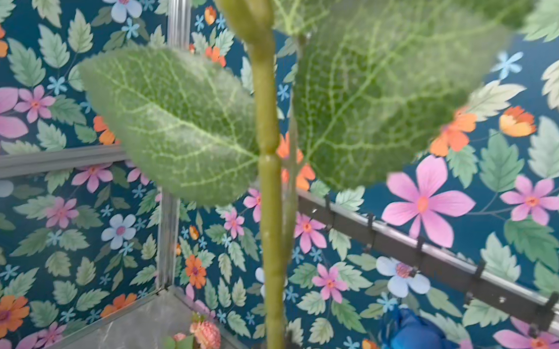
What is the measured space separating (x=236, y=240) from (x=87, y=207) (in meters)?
0.348

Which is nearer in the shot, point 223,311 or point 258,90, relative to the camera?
point 258,90

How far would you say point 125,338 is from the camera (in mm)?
760

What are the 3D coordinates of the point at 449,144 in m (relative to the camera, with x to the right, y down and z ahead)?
(0.243, -0.041, 0.482)

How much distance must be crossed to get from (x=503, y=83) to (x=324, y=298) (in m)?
0.461

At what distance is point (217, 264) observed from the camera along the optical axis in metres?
0.848

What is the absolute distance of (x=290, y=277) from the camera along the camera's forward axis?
2.333 ft

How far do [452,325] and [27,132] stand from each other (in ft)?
2.637

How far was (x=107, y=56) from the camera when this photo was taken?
7.5 cm

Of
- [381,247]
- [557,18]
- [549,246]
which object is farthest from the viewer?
[381,247]

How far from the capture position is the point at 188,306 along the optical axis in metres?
0.895

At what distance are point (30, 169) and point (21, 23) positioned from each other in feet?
0.786

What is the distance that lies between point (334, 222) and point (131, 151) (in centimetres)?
52.4

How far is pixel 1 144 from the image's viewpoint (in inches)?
23.01

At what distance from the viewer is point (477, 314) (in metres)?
0.506

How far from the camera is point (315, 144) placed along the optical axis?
0.231 feet

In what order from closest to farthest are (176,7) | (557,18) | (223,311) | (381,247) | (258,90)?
1. (258,90)
2. (557,18)
3. (381,247)
4. (176,7)
5. (223,311)

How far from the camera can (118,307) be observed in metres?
0.901

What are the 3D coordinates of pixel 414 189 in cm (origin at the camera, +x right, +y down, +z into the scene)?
(21.1, 2.1, 52.3)

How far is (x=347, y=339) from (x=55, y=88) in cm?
72.2

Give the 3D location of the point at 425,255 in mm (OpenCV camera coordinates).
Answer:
(216, 111, 497)

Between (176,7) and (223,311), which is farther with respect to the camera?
(223,311)

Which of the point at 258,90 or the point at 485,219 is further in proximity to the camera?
the point at 485,219
